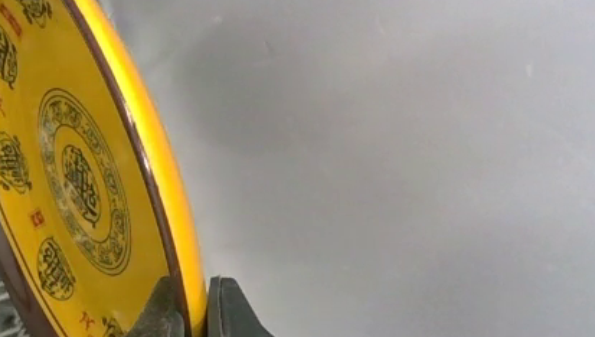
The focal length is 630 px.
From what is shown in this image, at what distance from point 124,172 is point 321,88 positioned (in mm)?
208

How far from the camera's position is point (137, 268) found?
0.161 m

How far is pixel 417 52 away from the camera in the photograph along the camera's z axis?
0.971ft

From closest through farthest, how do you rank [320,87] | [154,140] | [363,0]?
[154,140] < [363,0] < [320,87]

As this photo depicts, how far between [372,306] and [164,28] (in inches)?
9.35

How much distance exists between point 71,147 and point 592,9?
187 millimetres

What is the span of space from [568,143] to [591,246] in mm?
44

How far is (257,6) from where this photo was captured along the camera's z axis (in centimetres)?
36.4

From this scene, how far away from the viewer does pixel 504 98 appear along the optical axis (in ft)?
0.898

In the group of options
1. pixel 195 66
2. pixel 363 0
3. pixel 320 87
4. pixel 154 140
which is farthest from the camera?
pixel 195 66

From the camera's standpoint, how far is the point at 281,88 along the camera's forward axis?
0.369 meters

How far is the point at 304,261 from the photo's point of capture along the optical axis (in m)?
0.403

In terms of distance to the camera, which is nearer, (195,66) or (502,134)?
(502,134)

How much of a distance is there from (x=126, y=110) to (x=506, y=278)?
0.765 ft

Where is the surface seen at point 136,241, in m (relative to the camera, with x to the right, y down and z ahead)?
(-0.042, 0.019, 0.157)

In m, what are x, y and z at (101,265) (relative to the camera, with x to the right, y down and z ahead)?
(-0.058, 0.029, 0.178)

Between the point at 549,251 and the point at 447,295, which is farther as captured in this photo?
the point at 447,295

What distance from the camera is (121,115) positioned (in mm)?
115

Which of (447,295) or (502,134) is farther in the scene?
(447,295)

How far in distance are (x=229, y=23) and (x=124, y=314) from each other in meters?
0.247

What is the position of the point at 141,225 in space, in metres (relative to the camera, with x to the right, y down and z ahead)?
(-0.039, 0.014, 0.151)

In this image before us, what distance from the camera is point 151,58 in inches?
18.35

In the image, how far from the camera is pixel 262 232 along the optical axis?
42.6 centimetres
